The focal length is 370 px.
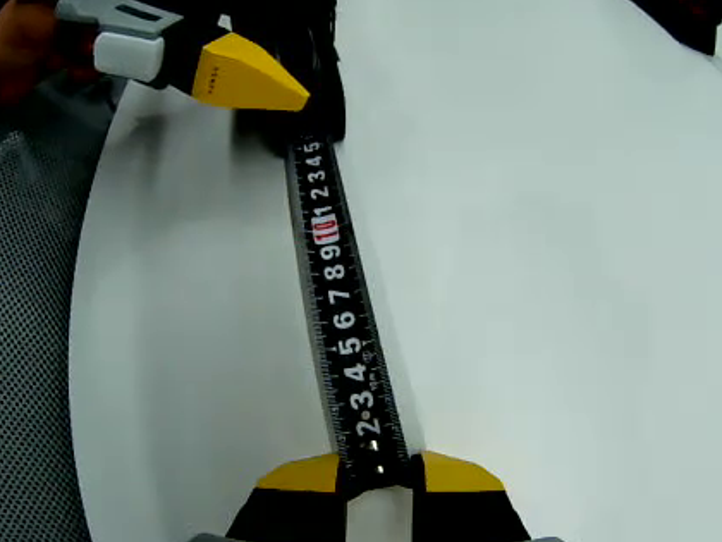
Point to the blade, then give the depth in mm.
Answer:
[339, 301], 124 mm

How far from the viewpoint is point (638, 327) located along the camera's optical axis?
127 millimetres

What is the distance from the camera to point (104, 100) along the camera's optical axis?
0.244 metres

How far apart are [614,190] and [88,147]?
371 millimetres

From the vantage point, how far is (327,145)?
16.3 centimetres

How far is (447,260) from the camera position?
5.92 inches

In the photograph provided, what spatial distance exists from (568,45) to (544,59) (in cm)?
3.8

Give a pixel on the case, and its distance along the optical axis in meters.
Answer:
(296,26), 0.152 meters

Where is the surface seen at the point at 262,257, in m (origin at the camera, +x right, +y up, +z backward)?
(-0.045, 0.006, -0.162)

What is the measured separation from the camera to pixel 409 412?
0.425ft

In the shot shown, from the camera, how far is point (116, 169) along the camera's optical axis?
0.670 ft

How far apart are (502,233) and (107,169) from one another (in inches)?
10.05

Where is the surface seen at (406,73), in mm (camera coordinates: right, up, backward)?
(27, 121, -198)

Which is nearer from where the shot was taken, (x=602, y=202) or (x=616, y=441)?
(x=616, y=441)

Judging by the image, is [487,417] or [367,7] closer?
[487,417]

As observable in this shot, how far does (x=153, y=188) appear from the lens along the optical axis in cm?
19.0

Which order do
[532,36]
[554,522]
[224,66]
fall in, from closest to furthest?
[554,522]
[224,66]
[532,36]

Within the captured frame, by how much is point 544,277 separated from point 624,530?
0.123 m

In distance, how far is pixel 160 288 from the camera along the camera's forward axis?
16.3cm
